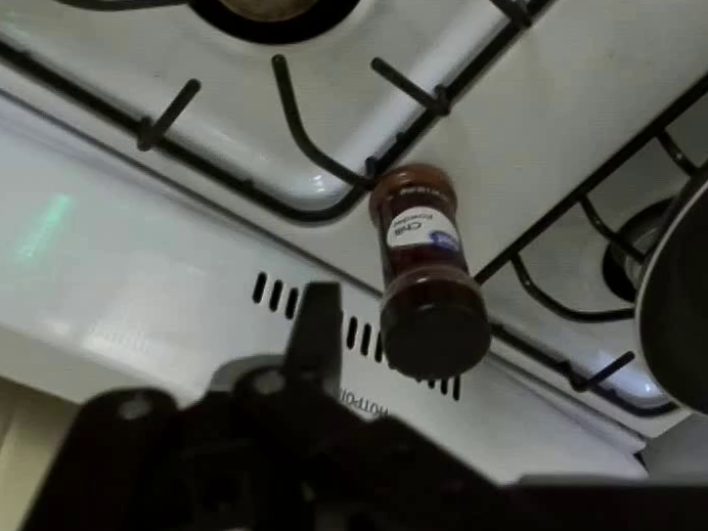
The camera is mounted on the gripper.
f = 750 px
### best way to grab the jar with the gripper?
Close gently around its narrower middle.

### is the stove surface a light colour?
Yes, it's white.

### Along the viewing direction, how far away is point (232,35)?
0.364 metres

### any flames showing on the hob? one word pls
No

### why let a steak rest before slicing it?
Resting helps the meat hold on to its juices when it's cut.

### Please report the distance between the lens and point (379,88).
0.389 metres

